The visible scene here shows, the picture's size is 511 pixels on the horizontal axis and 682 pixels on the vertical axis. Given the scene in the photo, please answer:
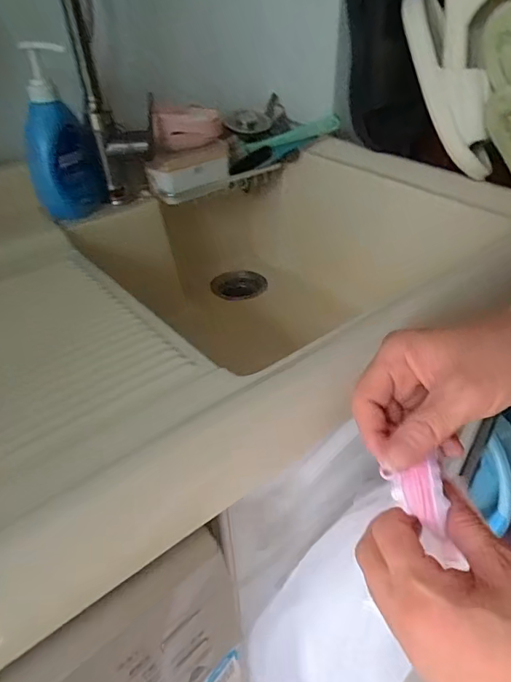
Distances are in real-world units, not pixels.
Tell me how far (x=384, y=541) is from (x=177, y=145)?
2.159ft

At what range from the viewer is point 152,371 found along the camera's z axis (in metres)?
0.39

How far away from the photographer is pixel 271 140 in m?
0.81

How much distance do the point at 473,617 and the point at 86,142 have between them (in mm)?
700

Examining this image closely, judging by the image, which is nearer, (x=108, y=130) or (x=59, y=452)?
(x=59, y=452)

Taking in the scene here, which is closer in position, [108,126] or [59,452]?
[59,452]

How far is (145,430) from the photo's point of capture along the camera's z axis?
1.071 ft

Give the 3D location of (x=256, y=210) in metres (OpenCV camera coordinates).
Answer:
(0.002, -0.241, 0.835)

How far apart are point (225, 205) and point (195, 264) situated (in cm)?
12.4

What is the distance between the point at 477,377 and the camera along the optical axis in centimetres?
23.9

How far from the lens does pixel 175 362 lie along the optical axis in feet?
1.30

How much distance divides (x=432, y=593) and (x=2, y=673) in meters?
0.25

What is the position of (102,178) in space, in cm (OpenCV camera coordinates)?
(-23.5, -24.8, 69.5)

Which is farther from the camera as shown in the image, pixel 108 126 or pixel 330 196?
pixel 330 196

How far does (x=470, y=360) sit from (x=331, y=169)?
65.9cm

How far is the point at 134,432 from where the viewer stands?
12.83 inches

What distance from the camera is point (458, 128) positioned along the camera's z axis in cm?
63.7

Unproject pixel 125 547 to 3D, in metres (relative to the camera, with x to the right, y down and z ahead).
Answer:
(-0.086, 0.137, 0.300)

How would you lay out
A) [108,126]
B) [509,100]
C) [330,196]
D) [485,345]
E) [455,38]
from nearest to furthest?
[485,345] < [509,100] < [455,38] < [108,126] < [330,196]

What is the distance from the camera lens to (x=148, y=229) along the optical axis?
770 mm

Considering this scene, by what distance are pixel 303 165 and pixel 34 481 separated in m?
0.68

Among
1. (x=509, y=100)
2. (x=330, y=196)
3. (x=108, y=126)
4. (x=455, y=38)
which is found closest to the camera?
(x=509, y=100)

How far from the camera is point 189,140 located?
73.3 centimetres
